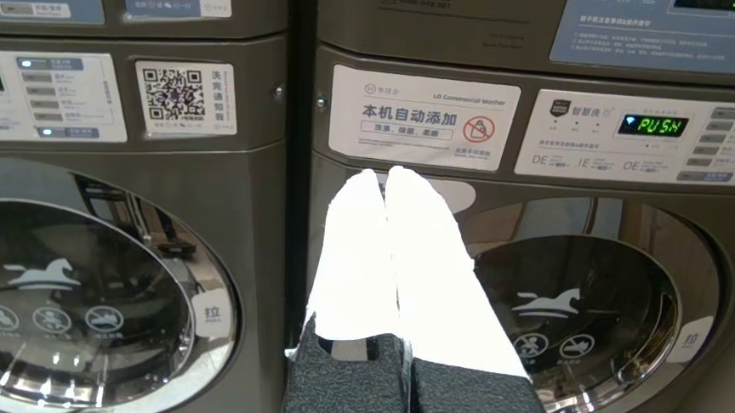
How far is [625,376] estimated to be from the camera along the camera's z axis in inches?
35.86

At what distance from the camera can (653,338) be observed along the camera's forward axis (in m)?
0.865

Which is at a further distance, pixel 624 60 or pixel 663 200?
pixel 663 200

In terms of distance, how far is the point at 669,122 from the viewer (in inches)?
23.38

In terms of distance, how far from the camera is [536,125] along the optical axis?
588mm

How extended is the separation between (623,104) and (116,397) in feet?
2.811

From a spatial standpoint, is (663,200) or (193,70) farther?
(663,200)

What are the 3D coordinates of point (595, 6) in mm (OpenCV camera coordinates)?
(203, -181, 511)

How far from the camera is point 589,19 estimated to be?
1.702 ft

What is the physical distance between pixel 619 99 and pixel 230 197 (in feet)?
1.461

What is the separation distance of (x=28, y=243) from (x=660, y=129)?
0.767 metres

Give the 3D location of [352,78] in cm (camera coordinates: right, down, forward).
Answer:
(-1.7, -13.1, 56.6)

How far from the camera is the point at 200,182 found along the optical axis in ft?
2.146

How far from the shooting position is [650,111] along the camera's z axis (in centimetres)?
58.3

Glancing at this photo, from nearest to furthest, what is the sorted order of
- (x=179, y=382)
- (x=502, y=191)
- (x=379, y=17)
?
(x=379, y=17) < (x=502, y=191) < (x=179, y=382)

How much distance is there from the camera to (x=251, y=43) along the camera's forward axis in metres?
0.559

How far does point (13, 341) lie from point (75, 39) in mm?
528

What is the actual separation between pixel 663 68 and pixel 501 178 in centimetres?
18.8

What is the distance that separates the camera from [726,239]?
0.727 metres

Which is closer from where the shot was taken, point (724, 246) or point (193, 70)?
point (193, 70)

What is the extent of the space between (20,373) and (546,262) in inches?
32.18

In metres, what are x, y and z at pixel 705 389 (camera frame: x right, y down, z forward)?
(0.586, 0.319, 0.993)

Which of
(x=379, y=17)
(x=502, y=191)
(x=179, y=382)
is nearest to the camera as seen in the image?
(x=379, y=17)
